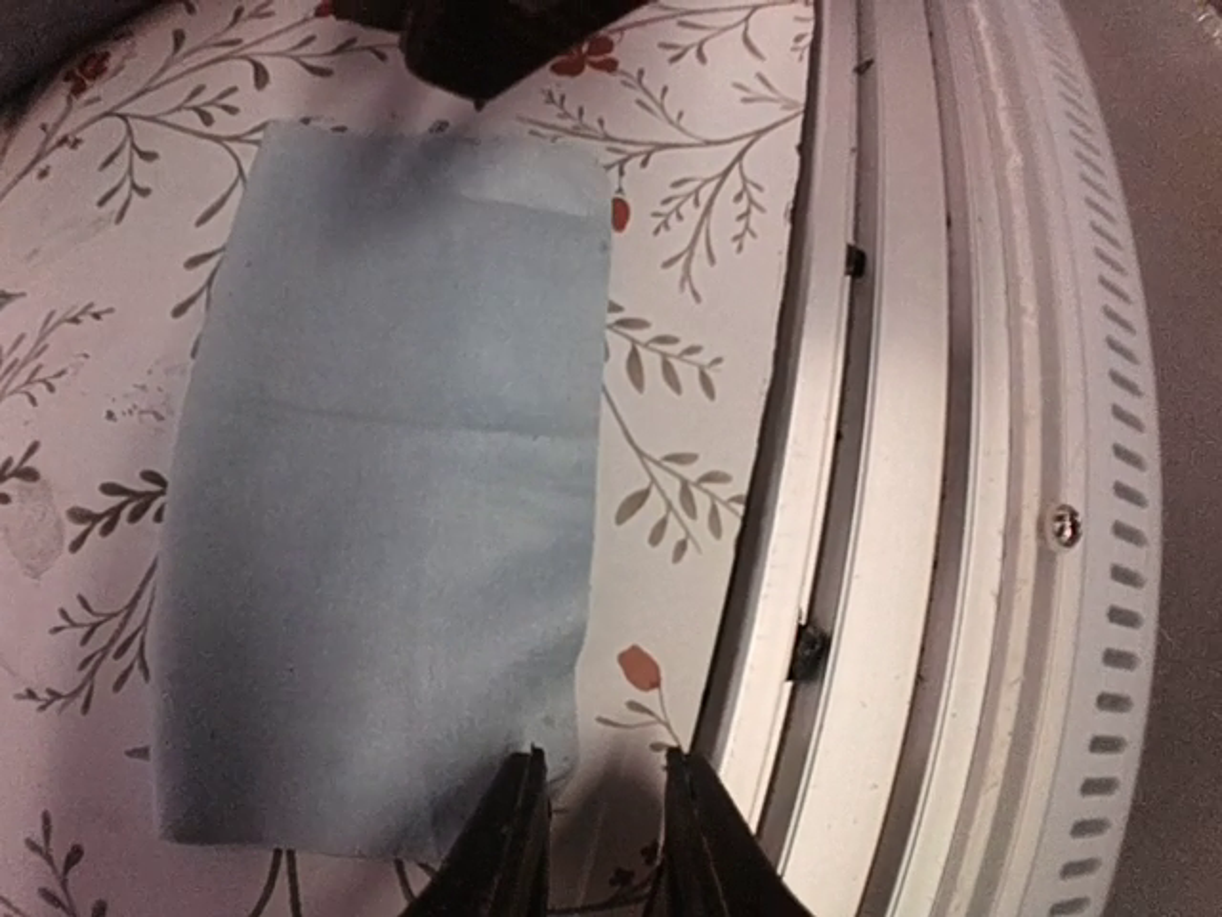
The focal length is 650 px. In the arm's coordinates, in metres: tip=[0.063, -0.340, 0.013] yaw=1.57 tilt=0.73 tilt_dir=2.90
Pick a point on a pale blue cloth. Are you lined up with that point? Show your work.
Pale blue cloth: at (375, 583)
Spot straight below the gripper: (599, 769)
Gap right in the image ≈ -0.038 m
Gap up in the image ≈ 0.031 m
Image right, in the arm's axes = (cos(yaw), sin(yaw)) = (cos(1.57), sin(1.57)) = (0.001, 1.000)
Image up, in the arm's axes = (-sin(yaw), cos(yaw)) = (-1.000, 0.001)
Move = gap right * image right + gap up * image up = -0.038 * (0.001, 1.000) + 0.031 * (-1.000, 0.001) = (-0.031, -0.038) m
Goal = tip + move = (0.063, -0.340) + (-0.031, -0.038) = (0.032, -0.378) m
Length of the move = sqrt((-0.031)^2 + (-0.038)^2) = 0.049 m
Lined up (within 0.02 m)? 0.049 >= 0.02, so no
